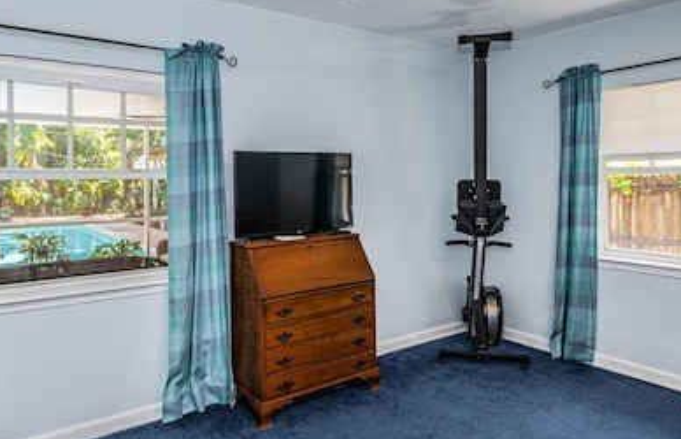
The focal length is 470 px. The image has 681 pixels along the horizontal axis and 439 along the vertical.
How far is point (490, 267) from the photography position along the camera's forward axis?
453cm

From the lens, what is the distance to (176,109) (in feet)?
8.81

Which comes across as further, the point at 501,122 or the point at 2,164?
the point at 501,122

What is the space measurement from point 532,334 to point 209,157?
3.11 m

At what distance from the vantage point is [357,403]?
3.08 meters

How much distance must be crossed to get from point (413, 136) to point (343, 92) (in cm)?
83

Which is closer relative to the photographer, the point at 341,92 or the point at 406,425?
the point at 406,425

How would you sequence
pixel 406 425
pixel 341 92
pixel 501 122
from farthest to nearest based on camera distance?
1. pixel 501 122
2. pixel 341 92
3. pixel 406 425

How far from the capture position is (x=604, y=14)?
359 cm

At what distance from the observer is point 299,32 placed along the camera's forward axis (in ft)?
10.9

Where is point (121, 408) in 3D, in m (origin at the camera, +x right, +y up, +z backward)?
(-1.28, -1.10, -2.66)

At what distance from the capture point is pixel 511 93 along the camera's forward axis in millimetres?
4269

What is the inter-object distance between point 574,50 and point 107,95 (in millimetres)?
3431

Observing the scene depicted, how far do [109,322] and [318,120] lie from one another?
76.9 inches

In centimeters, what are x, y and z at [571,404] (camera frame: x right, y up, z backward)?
(144, -117, -317)

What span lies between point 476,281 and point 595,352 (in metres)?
0.98

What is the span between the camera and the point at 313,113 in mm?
3431

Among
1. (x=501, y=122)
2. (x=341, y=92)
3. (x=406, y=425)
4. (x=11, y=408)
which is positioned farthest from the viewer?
(x=501, y=122)

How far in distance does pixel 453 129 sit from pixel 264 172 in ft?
7.09

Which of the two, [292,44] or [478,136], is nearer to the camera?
[292,44]

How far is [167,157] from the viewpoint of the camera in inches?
106

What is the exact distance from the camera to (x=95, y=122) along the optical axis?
264 centimetres

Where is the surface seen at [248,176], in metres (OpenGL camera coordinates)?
(-0.59, 0.27, -2.91)
